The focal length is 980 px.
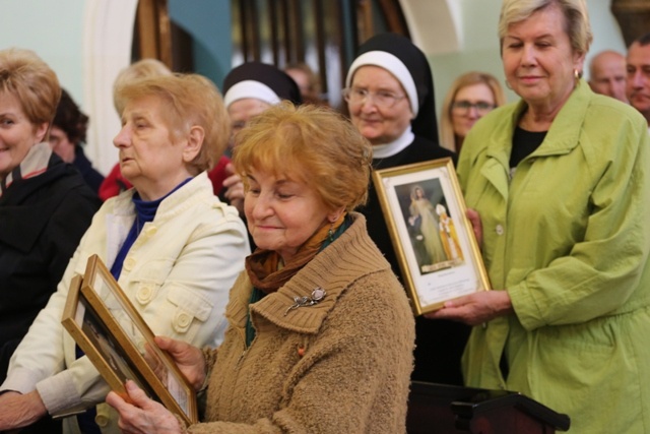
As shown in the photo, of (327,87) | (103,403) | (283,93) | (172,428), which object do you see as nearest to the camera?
(172,428)

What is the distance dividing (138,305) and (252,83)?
1894 mm

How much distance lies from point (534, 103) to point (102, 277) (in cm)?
165

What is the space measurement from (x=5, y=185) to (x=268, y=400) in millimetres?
1782

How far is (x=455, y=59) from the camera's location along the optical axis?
8516 millimetres

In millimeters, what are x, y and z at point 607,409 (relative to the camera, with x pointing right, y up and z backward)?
(923, -626, -3191)

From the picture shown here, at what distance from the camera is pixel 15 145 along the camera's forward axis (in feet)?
11.8

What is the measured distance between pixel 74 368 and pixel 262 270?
0.75 metres

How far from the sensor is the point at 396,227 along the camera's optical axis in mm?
3355

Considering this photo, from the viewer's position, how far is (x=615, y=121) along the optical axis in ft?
10.6

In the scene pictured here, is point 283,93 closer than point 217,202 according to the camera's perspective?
No

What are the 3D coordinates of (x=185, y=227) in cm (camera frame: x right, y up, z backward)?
(-43, -3, -301)

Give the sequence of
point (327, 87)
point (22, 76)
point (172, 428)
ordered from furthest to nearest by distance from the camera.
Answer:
point (327, 87), point (22, 76), point (172, 428)

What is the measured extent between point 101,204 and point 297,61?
482 cm

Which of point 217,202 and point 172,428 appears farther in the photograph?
point 217,202

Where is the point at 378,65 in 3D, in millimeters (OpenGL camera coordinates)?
(215, 610, -3941)

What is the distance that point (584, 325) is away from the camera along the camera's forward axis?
3246mm

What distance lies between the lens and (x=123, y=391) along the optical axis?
2371 mm

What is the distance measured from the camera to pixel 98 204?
356 cm

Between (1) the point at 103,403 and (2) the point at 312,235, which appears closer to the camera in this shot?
(2) the point at 312,235

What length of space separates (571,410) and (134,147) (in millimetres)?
1646

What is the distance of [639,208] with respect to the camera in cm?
317

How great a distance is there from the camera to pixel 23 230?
11.0 feet
